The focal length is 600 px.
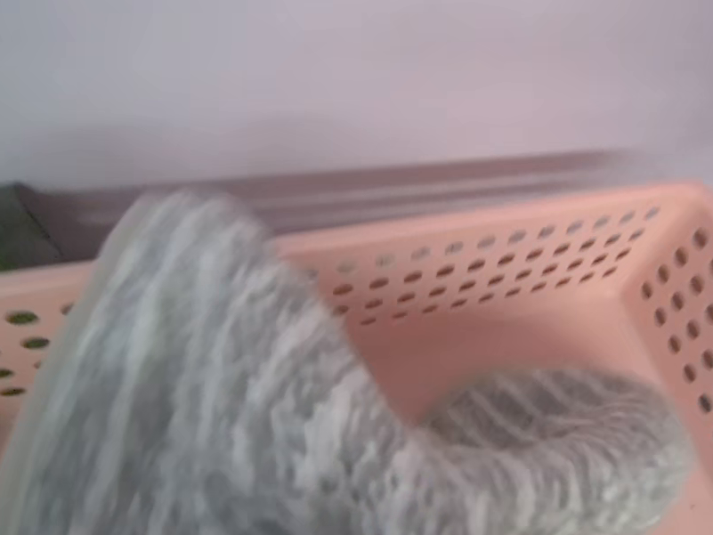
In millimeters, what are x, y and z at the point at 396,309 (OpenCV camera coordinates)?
(20, 17, 273)

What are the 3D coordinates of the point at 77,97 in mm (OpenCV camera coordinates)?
(-104, -62, 243)

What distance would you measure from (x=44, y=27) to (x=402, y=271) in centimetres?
15.1

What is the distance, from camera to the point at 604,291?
0.310 m

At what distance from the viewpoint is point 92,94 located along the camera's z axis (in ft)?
0.795

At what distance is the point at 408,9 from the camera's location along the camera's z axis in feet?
0.737

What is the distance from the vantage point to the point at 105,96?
0.802 feet

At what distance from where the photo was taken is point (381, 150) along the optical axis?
292mm

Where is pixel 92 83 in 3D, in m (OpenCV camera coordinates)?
(-0.097, -0.066, 0.238)

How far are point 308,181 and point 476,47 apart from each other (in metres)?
0.106

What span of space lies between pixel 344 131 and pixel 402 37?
0.182ft

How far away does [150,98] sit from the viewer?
0.247 metres

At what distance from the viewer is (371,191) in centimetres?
31.9

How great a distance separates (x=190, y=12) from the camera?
21.7 centimetres

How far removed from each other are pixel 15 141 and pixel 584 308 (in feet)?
0.879

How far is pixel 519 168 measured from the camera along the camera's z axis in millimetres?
323

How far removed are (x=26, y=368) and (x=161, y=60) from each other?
111mm

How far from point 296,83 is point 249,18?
35mm
